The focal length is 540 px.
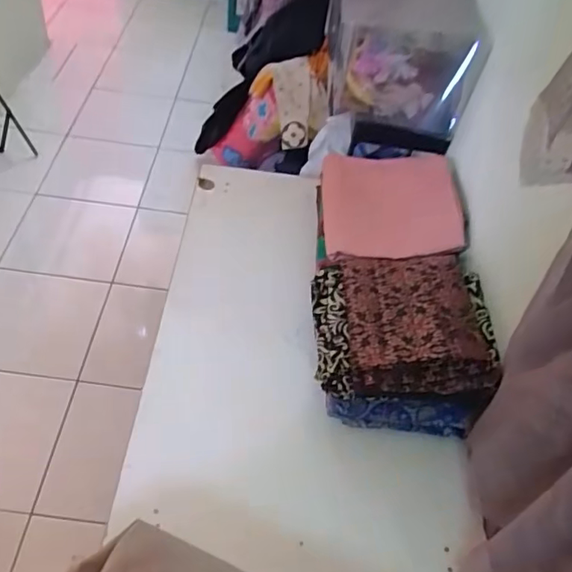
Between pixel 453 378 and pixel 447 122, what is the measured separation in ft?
1.654

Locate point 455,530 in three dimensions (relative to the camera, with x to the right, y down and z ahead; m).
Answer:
(0.218, 0.316, 0.689)

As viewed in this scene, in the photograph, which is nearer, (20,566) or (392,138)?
(392,138)

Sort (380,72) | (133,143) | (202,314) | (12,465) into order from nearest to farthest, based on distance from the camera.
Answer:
(202,314) → (380,72) → (12,465) → (133,143)

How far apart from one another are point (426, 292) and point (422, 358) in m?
0.121

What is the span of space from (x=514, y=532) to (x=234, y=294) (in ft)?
1.737

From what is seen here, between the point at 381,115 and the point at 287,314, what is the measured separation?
0.440m

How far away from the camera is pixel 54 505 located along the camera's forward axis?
4.341 feet

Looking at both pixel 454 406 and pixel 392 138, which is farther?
pixel 392 138

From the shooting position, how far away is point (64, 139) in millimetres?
2323

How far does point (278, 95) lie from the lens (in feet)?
5.917

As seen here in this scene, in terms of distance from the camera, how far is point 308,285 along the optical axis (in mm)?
889

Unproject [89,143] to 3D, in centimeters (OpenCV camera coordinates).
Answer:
(-84.7, -60.7, 233.2)

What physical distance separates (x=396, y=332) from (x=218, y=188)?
20.57 inches

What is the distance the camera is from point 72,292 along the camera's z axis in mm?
1771

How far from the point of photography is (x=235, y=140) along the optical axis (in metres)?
1.980

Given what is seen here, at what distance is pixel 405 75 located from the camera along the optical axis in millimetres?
1042

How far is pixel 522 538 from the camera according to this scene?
1.781 feet

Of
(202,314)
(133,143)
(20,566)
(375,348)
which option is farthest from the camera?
(133,143)

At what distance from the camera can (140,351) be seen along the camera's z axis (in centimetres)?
160.0

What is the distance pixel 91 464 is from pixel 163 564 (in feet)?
3.263

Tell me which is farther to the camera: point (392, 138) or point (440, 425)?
point (392, 138)

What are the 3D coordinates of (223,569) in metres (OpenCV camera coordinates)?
(-0.062, 0.284, 0.517)
